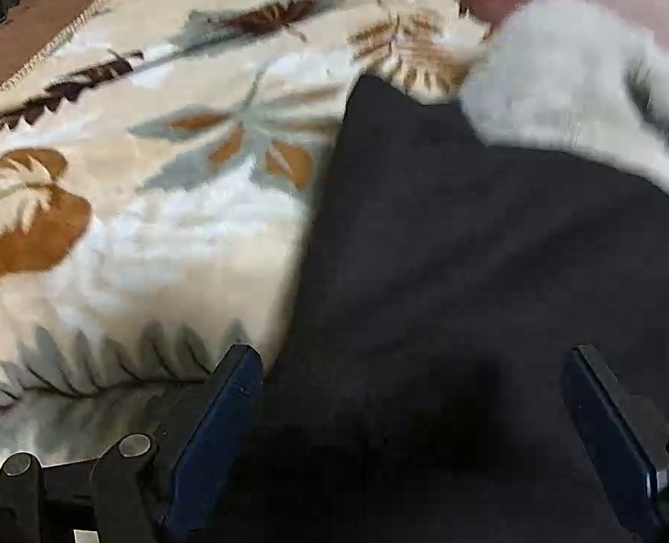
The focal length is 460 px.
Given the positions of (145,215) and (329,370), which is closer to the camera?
(329,370)

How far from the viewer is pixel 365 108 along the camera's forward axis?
236mm

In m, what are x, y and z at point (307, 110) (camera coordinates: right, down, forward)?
(-0.023, -0.117, 0.320)

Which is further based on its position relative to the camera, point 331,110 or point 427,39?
point 427,39

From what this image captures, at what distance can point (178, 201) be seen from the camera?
0.255m

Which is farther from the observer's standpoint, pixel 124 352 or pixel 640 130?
pixel 640 130

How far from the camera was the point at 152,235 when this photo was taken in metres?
0.238

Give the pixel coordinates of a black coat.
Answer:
(529, 253)

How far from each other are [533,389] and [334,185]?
0.425 ft

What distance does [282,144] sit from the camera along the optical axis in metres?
0.296

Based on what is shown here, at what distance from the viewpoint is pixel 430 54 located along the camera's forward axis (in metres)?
0.388

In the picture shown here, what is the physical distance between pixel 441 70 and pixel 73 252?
33.4cm

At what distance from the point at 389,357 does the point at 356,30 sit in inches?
12.93

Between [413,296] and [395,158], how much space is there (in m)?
0.074

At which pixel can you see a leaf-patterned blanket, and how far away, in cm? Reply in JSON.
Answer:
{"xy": [70, 194], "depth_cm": 24.7}

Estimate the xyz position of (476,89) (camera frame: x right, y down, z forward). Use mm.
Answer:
(98, -130, 295)

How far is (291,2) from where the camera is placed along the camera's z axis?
393 millimetres

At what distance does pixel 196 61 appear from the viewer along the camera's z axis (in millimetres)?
345

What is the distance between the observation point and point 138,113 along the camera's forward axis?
11.90 inches

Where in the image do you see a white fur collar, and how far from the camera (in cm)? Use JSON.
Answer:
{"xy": [625, 120], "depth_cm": 24.6}
